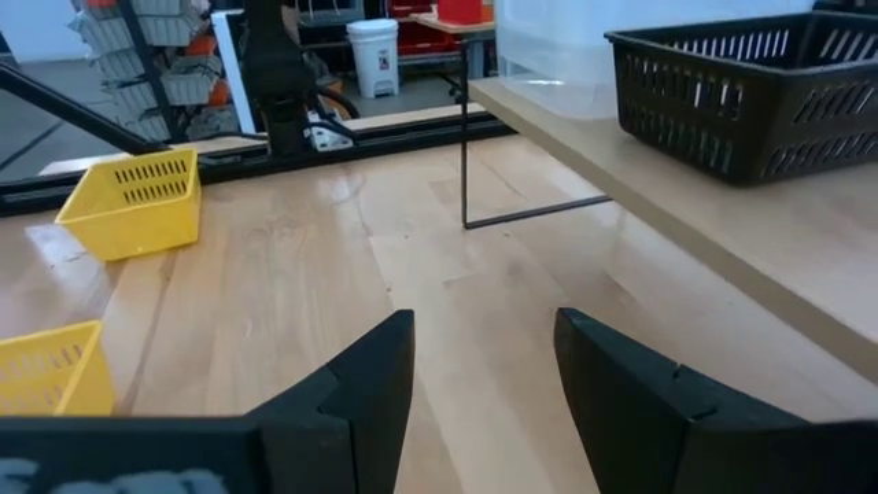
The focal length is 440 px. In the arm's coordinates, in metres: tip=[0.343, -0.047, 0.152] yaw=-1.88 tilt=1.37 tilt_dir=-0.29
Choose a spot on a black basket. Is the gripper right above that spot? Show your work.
Black basket: pixel (748, 89)
Where the gripper would land: below the image
Offset right in the image ≈ 0.111 m
Offset up in the image ≈ 0.095 m
Image right, in the arm's axes = (cos(yaw), sin(yaw)) = (cos(-1.88), sin(-1.88)) = (-0.304, -0.953)
Image up, in the arm's axes = (-sin(yaw), cos(yaw)) = (0.953, -0.304)
Move = offset right × image right + offset up × image up = 0.111 × (-0.304, -0.953) + 0.095 × (0.953, -0.304) = (0.057, -0.135) m
Goal = tip + move = (0.343, -0.047) + (0.057, -0.135) = (0.400, -0.182) m
Length of the move = √(0.057² + (-0.135)²) = 0.147 m
Lined up (within 0.02 m)? 0.147 ≥ 0.02, so no
